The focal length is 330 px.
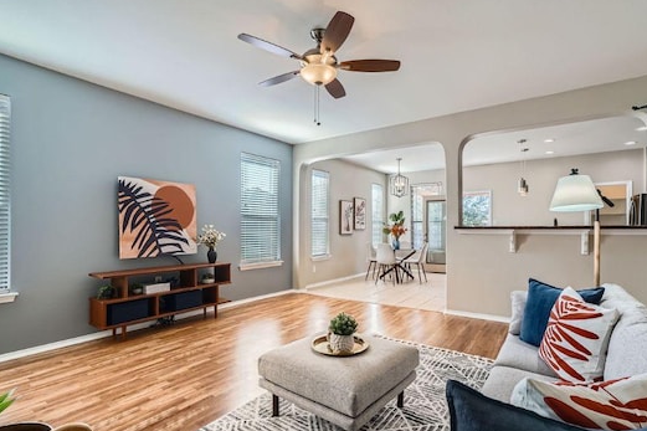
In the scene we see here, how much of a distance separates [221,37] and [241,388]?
283 cm

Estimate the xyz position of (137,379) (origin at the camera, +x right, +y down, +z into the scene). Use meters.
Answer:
(-1.48, 1.31, 2.67)

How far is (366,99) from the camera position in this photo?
4.18m

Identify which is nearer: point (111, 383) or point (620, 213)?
point (111, 383)

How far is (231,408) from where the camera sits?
2.23 metres

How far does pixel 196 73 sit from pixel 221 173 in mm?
1765

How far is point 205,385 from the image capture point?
2547 millimetres

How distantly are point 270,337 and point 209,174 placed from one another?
2.55 m

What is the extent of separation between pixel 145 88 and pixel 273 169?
96.3 inches

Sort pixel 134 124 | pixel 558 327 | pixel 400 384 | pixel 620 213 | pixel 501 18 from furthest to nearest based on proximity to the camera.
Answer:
pixel 620 213 > pixel 134 124 > pixel 501 18 > pixel 400 384 > pixel 558 327

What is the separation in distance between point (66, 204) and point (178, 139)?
153 cm

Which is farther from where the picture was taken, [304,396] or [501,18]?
[501,18]

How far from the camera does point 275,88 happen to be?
385 centimetres

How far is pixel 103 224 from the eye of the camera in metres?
3.86

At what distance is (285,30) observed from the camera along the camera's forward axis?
9.10 ft

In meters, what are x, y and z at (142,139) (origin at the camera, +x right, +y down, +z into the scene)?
(-2.21, -0.92, 4.22)

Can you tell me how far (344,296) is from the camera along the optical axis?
5856mm

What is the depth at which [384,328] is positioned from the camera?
3937 millimetres

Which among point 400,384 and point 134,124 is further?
point 134,124

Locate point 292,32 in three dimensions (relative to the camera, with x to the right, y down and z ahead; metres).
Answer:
(-0.25, -1.49, 2.81)

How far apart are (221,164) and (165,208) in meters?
1.14

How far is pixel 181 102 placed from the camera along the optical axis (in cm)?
433

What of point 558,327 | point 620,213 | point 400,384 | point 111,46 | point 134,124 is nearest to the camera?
point 558,327
